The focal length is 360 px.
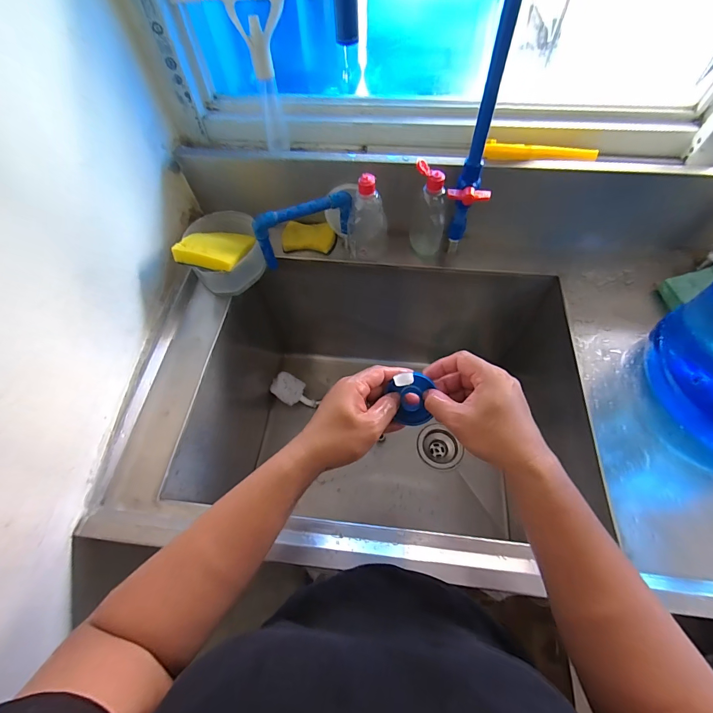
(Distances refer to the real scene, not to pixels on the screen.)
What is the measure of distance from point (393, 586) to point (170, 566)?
0.207m

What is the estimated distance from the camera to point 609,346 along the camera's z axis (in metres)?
0.589

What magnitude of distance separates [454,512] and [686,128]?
83.5 centimetres

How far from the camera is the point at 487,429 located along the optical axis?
0.310 m

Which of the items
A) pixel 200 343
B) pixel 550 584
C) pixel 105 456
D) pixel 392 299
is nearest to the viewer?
pixel 550 584

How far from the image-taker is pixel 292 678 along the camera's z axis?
198 millimetres

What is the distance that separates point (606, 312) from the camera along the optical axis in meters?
0.626

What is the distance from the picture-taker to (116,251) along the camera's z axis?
52.8 cm

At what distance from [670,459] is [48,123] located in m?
0.908

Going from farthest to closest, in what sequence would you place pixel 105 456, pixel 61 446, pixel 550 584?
pixel 105 456 → pixel 61 446 → pixel 550 584

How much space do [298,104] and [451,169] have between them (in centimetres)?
29.4

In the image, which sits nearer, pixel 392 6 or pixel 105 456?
pixel 105 456

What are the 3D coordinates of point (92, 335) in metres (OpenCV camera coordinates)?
(-0.360, -0.028, 0.485)

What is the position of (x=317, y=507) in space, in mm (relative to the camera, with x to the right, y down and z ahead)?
(-93, 358, 843)

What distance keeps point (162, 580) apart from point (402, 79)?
36.30 inches

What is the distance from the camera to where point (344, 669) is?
204 mm

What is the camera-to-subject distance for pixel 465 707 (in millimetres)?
180

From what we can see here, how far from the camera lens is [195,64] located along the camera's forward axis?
60.5 cm

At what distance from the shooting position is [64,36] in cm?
43.3

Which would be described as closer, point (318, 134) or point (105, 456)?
point (105, 456)

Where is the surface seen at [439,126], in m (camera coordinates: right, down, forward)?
(0.152, -0.422, 0.653)

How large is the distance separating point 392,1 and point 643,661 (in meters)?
0.956

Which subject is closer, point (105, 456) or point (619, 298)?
point (105, 456)
